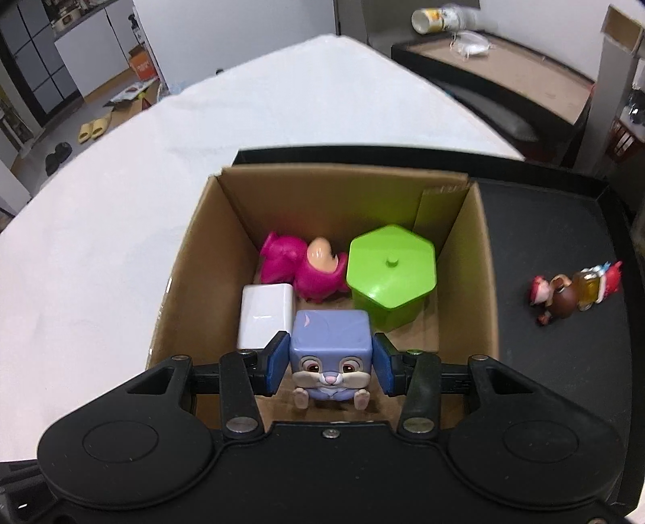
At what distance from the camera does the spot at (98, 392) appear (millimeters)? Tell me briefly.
The depth of the spot at (98, 392) is 202 millimeters.
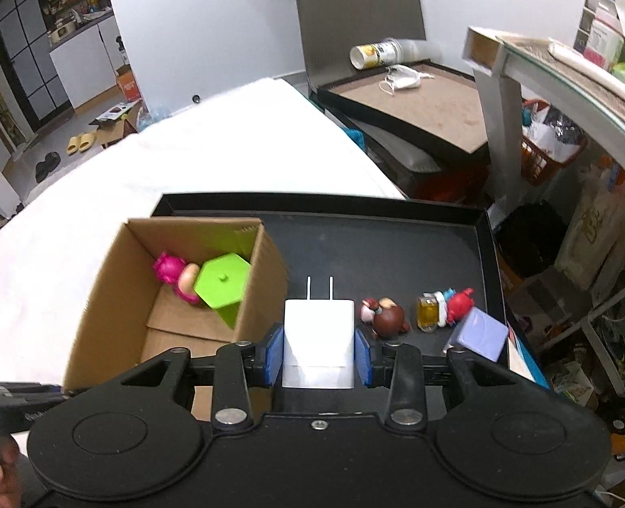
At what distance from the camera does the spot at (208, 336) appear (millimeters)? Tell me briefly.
The depth of the spot at (208, 336) is 276 millimeters.
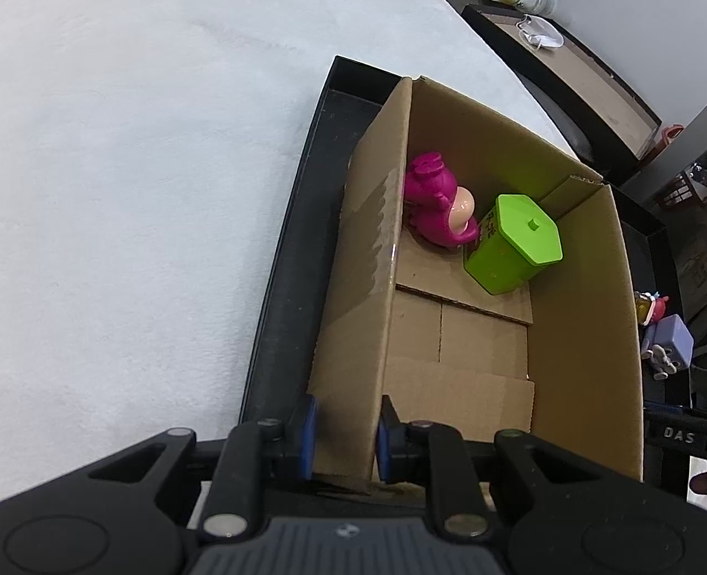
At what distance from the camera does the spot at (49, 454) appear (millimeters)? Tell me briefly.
The depth of the spot at (49, 454) is 155 millimeters.
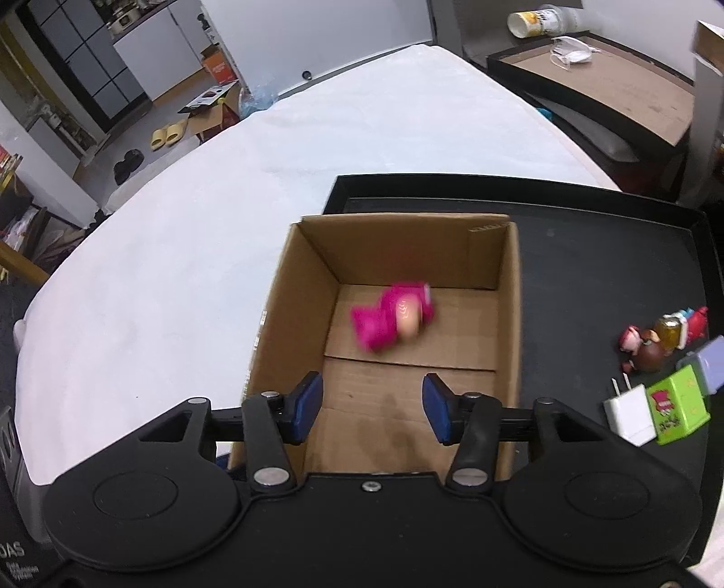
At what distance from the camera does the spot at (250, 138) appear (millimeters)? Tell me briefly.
The depth of the spot at (250, 138) is 495 millimeters.
